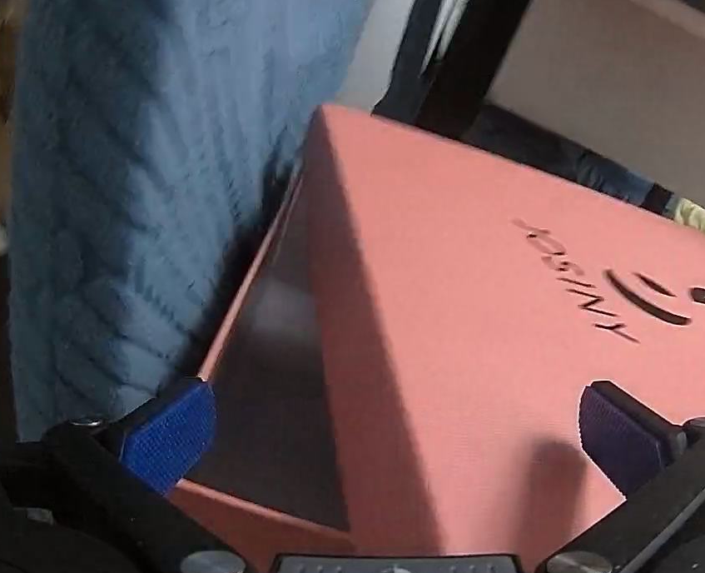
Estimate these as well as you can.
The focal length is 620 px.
Tell me the distance from the camera to the surface at (676, 517).
Answer:
7 cm
What's the z-distance of the surface at (662, 159) from the camera?
Answer:
57 cm
how far away is the surface at (185, 113) from the camera in this shot
Answer:
15 cm
